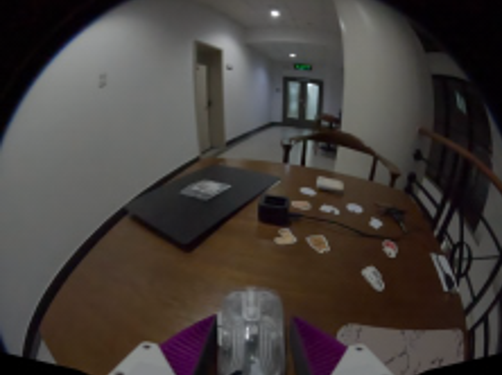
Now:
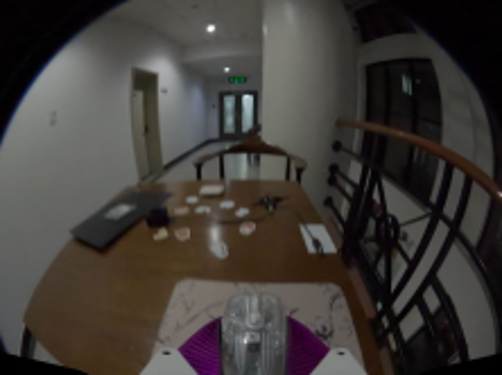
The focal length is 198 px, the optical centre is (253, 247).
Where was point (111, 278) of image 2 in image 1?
[216, 305]
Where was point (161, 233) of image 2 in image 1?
[287, 237]
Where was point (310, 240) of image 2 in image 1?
[442, 275]
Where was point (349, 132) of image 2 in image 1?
[426, 141]
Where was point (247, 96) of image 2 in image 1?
[312, 84]
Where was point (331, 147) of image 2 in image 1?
[412, 156]
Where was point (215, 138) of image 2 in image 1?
[279, 122]
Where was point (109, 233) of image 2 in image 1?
[198, 222]
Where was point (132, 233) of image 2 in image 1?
[235, 227]
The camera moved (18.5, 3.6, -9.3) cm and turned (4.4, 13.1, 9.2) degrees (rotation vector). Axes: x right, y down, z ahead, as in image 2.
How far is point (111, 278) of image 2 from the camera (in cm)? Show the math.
Same point in image 1: (216, 305)
Lens distortion: too large to triangulate
Depth by eye ≈ 29.5 cm
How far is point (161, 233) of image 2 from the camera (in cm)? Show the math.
Same point in image 1: (287, 237)
Lens distortion: too large to triangulate
Depth by eye ≈ 41.4 cm
